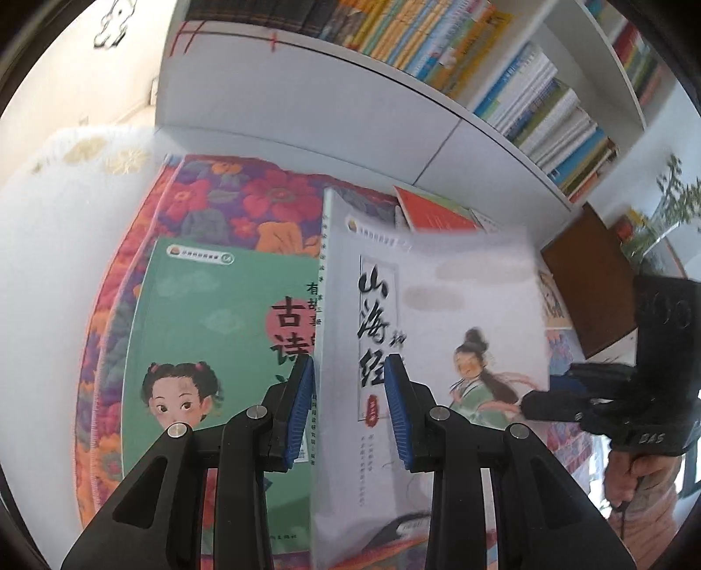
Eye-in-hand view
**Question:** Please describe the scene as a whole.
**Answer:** Two illustrated books with Chinese titles, one green and one white, are at the centre of the view above a floral cloth on a white surface, with the dark jaws of a gripper in front of them. Behind them are white shelves filled with rows of books. On the right, a hand is visible beneath another black device, and a green plant stands farther back.

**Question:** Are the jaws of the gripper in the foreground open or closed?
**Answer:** The gripper is open, as there is a clear gap between its two jaws.

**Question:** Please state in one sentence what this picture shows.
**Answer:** The picture shows a gripper positioned at a white illustrated book with Chinese lettering, next to a green illustrated book on a colourful floral cloth.

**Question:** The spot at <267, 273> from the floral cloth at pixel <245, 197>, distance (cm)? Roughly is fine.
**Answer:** 12

